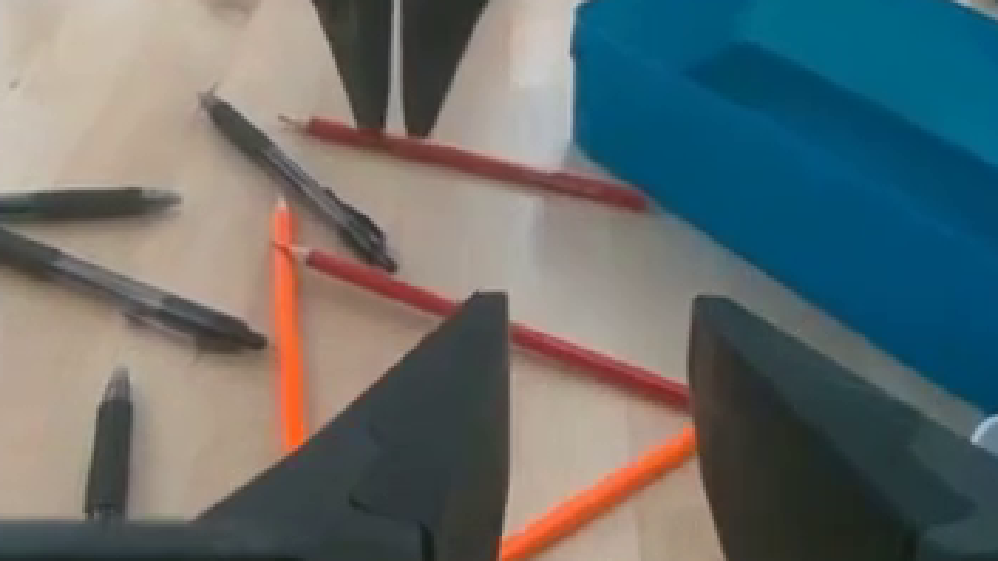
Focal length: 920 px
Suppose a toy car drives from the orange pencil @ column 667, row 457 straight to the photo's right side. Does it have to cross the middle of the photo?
no
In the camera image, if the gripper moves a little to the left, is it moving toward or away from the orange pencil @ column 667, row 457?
away from
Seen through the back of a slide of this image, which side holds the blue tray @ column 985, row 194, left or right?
left
